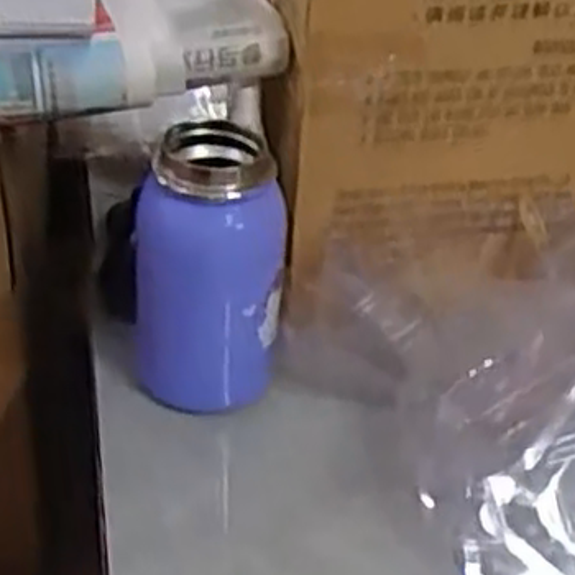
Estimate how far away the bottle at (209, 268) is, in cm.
55.4
